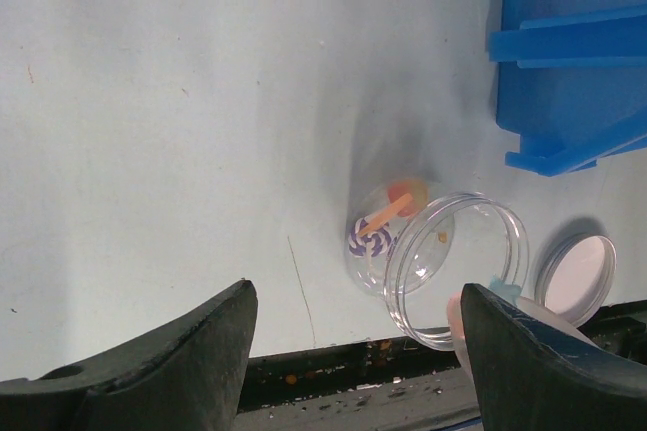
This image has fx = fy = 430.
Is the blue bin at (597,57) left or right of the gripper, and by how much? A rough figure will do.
Estimate: 11 centimetres to the right.
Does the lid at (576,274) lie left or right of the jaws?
Right for the lid at (576,274).
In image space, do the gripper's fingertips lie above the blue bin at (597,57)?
No.
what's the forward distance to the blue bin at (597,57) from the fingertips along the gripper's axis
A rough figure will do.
Around 10 centimetres forward.
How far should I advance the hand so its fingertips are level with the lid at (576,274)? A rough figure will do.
That'd be 13 centimetres.
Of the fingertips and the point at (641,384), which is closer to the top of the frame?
The fingertips are closer to the top edge than the point at (641,384).
